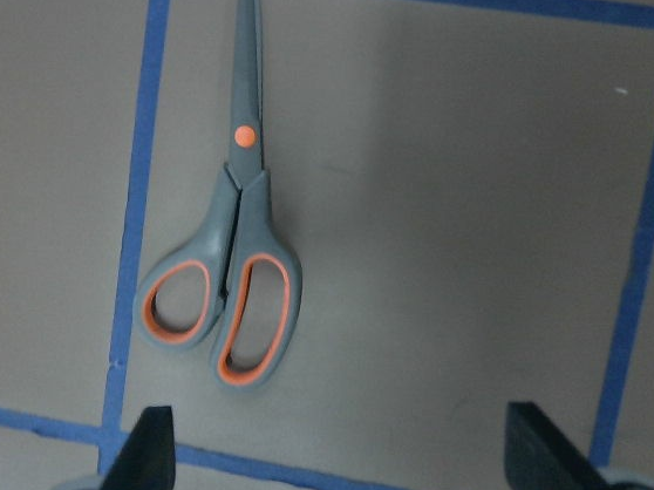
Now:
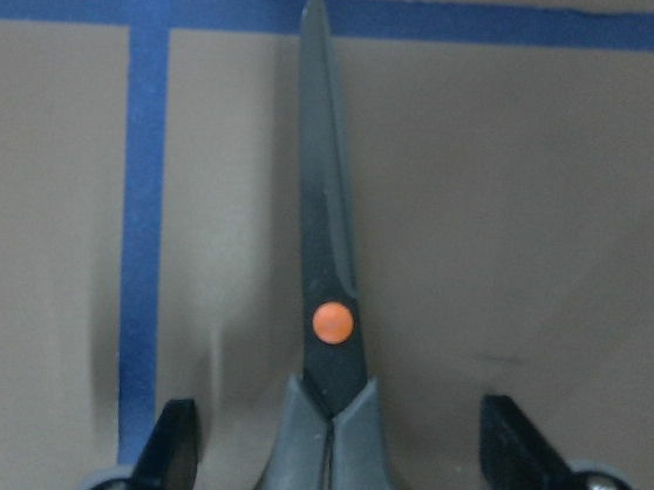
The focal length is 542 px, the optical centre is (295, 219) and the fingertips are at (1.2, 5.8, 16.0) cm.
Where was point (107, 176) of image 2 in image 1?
[133, 49]
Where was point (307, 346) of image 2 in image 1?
[230, 148]
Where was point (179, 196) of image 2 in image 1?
[171, 63]
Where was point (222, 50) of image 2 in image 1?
out of view
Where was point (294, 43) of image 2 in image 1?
out of view
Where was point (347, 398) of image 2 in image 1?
[249, 177]
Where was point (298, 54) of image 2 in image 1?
out of view
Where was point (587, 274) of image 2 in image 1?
[387, 123]
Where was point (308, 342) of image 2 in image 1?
[231, 146]
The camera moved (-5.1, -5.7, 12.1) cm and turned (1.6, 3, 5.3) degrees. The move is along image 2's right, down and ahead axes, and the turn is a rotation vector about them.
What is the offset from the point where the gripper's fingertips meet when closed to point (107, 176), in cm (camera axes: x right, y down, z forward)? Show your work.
In image 1: (133, 49)
Lens distortion: small
Corrected for the turn = (133, 49) rotated by (-1.6, -3, -5.3) degrees = (88, 80)
Parallax in y = 80 - 176 = -96 px
Pixels from centre = 80 - 219 = -139 px
Depth = (focal length * move down - pixels from centre * move ahead) / parallax = (542 * (-5.7) - (-139) * 12.1) / (-96) = (-3089.4 - (-1681.9)) / (-96) = -1407.5 / (-96) = 14.7 cm
Right of the camera = (x - centre x) * depth / focal length = (107 - 295) * 14.7 / 542 = -5.1 cm
Down from the camera = (y - centre y) * depth / focal length = (176 - 219) * 14.7 / 542 = -1.2 cm
From the fingertips = (right, down, depth) - fingertips = (-5.1, -1.2, 14.7) - (1.2, 5.8, 16.0) = (-6.3, -7.0, -1.3) cm
Between the fingers? no
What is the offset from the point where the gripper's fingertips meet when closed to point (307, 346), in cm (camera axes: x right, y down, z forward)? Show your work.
In image 1: (230, 148)
Lens distortion: small
Corrected for the turn = (230, 148) rotated by (-1.6, -3, -5.3) degrees = (196, 170)
Parallax in y = 170 - 346 = -176 px
Pixels from centre = 170 - 219 = -49 px
Depth = (focal length * move down - pixels from centre * move ahead) / parallax = (542 * (-5.7) - (-49) * 12.1) / (-176) = (-3089.4 - (-592.9)) / (-176) = -2496.5 / (-176) = 14.2 cm
Right of the camera = (x - centre x) * depth / focal length = (307 - 295) * 14.2 / 542 = 0.3 cm
Down from the camera = (y - centre y) * depth / focal length = (346 - 219) * 14.2 / 542 = 3.3 cm
From the fingertips = (right, down, depth) - fingertips = (0.3, 3.3, 14.2) - (1.2, 5.8, 16.0) = (-0.9, -2.5, -1.8) cm
Between the fingers? no
